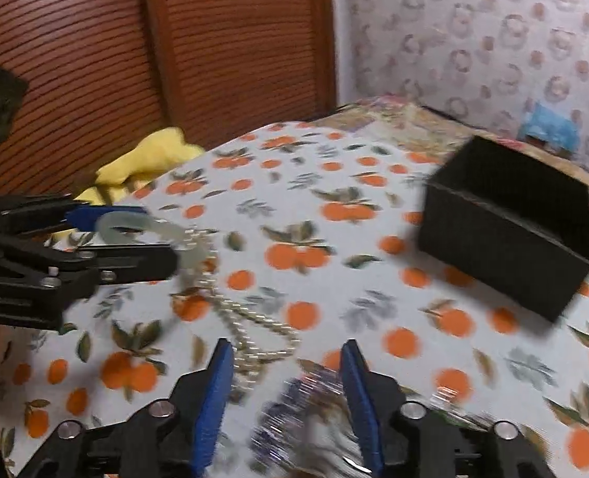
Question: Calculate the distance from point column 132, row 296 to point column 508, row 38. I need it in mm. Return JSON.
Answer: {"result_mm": 2131}

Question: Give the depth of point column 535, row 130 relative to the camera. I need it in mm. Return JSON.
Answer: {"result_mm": 1400}

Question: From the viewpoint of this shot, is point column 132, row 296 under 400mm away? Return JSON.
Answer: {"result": true}

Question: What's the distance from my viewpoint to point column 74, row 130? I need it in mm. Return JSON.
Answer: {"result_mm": 635}

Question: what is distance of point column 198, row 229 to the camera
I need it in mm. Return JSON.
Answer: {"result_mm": 268}

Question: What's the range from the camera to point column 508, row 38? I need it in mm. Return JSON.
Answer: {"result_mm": 1279}

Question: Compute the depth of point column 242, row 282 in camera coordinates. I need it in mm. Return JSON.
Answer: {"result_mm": 216}

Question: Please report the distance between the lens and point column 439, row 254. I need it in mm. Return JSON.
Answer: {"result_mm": 214}

